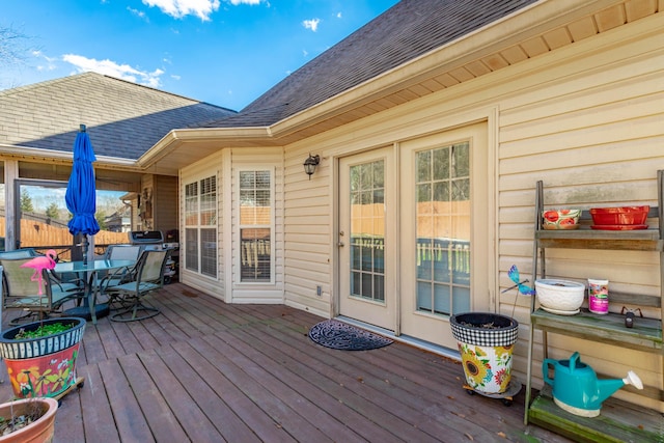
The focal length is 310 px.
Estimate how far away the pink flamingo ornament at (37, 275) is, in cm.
229.5
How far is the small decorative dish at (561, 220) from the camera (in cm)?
196.6
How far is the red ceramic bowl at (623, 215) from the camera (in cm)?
175.2
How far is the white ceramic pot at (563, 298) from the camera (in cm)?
186.6
